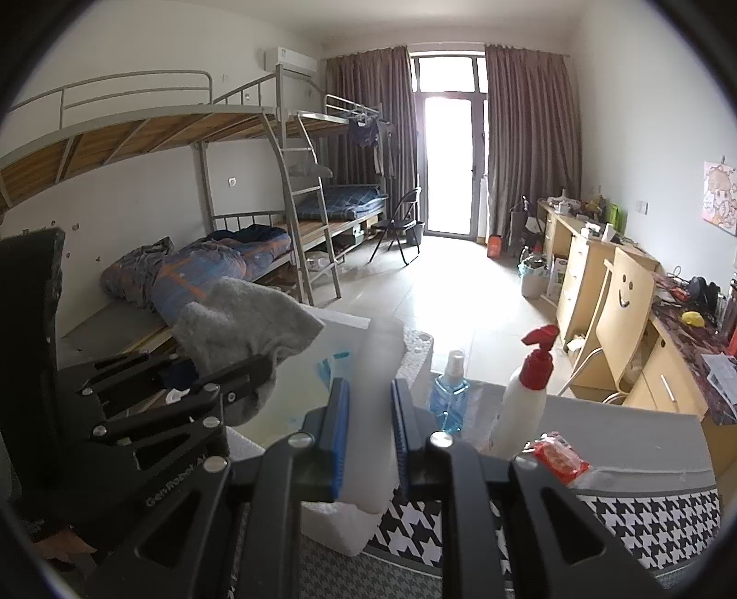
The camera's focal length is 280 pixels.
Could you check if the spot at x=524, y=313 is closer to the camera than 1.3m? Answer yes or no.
no

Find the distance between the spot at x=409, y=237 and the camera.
3.28m

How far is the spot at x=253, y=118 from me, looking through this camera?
1.45m

